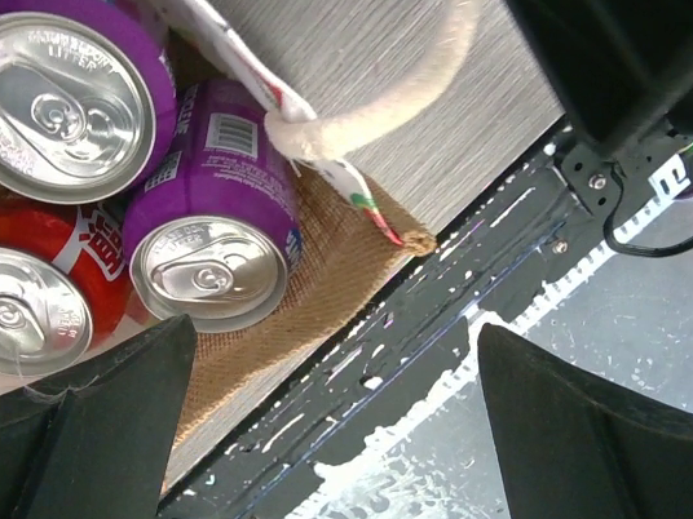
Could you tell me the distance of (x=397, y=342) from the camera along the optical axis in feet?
1.266

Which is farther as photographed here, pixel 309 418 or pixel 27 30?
pixel 309 418

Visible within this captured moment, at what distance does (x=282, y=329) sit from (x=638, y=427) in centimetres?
12.0

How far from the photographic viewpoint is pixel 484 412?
1.505ft

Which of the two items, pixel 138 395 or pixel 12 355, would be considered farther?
pixel 12 355

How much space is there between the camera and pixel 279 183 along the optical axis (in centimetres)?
18.5

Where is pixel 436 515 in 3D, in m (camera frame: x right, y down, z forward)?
(0.096, 0.275, 0.532)

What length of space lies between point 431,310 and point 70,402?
1.035 ft

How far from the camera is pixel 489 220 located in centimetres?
35.1

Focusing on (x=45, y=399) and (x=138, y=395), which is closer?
(x=45, y=399)

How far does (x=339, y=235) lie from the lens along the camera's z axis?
183mm

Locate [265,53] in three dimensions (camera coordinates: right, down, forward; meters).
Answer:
(-0.041, -0.104, 0.256)

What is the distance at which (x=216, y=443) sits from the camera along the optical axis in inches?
15.36

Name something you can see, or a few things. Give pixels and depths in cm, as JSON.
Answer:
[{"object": "red cola can", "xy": [8, 310], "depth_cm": 16.9}]

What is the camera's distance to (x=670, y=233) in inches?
16.12

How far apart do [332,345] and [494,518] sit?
360 millimetres

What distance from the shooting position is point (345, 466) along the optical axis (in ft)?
1.455

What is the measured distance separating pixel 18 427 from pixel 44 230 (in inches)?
4.52
